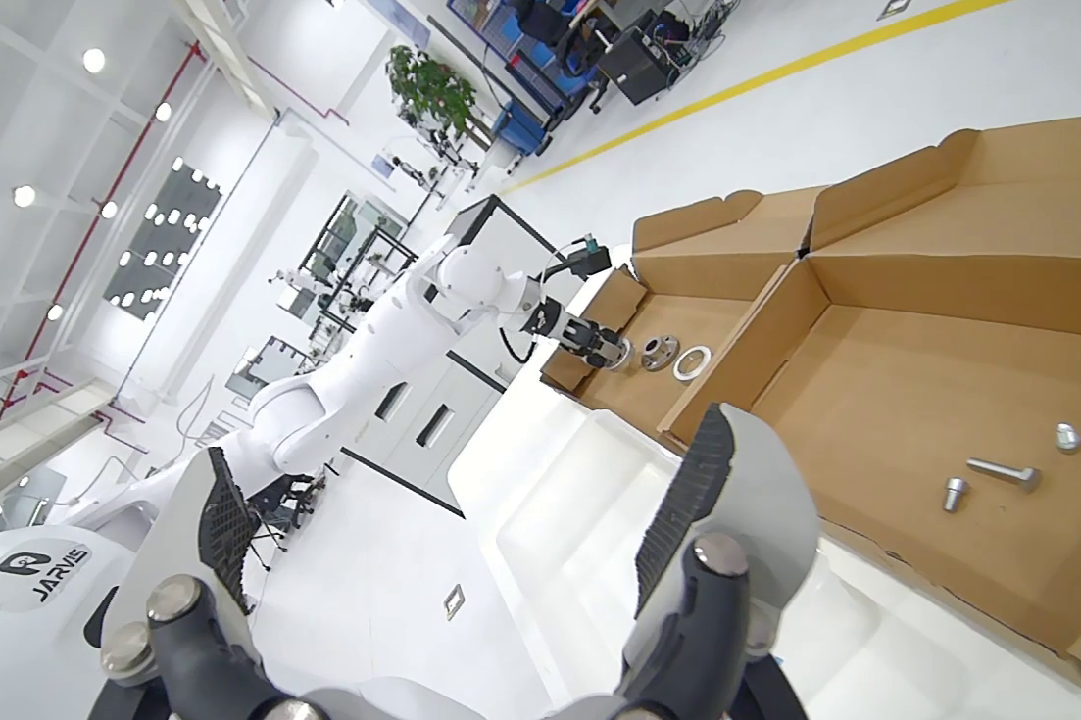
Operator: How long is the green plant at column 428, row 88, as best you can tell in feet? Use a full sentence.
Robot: Taking its longest dimension, the green plant at column 428, row 88 measures about 3.3 feet.
